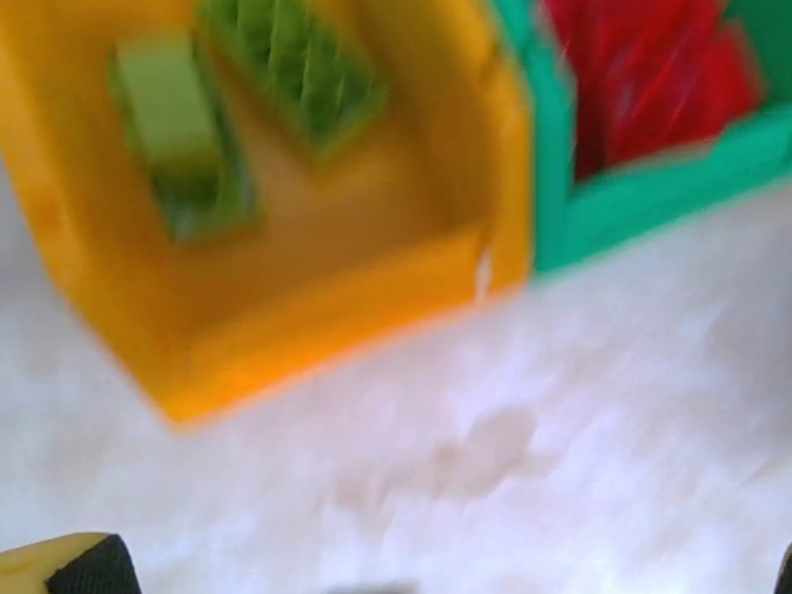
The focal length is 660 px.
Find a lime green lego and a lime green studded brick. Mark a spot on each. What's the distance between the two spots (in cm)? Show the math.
Lime green lego: pixel (327, 93), depth: about 22.2 cm
Lime green studded brick: pixel (180, 131), depth: about 18.3 cm
Gap in the image plane: about 4.3 cm
Depth gap = 22.2 - 18.3 = 3.9 cm
Straight-line distance = sqrt(gap in the image plane^2 + depth gap^2) = sqrt(4.3^2 + 3.9^2) = 5.8 cm
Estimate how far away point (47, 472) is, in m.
0.21
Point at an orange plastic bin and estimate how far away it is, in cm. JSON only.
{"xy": [379, 239], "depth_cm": 23.5}
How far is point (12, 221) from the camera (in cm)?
21.5
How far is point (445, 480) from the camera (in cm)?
23.5
